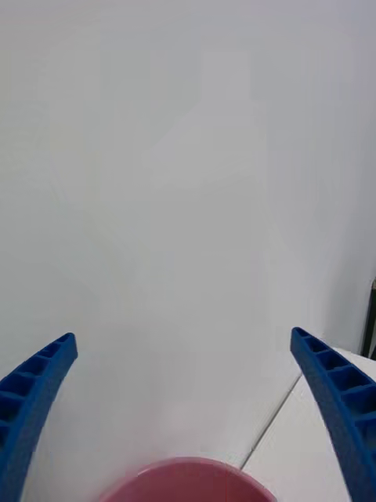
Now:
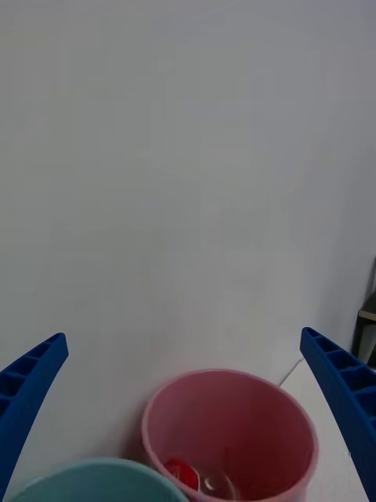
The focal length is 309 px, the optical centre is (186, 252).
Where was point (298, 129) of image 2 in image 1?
[290, 76]
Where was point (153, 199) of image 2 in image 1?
out of view
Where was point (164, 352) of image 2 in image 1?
[87, 463]
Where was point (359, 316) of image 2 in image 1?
[373, 289]
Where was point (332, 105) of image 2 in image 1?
[340, 36]
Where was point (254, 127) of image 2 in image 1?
[214, 78]
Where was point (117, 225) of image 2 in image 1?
out of view
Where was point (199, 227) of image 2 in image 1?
[122, 263]
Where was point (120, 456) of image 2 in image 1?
out of view
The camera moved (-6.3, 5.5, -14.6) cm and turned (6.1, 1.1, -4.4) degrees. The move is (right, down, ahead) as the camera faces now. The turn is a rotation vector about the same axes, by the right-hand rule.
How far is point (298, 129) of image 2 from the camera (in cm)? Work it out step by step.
In image 1: (290, 76)
Lens distortion: small
With the camera's turn undone = (290, 76) rotated by (-6.1, -1.1, 4.4) degrees = (290, 126)
Disparity in x = 290 − 298 = -8 px, too small to triangulate
Depth by eye ≈ 50.5 cm
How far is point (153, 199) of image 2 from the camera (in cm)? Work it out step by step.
In image 1: out of view, so can't triangulate
Depth by eye ≈ 28.9 cm
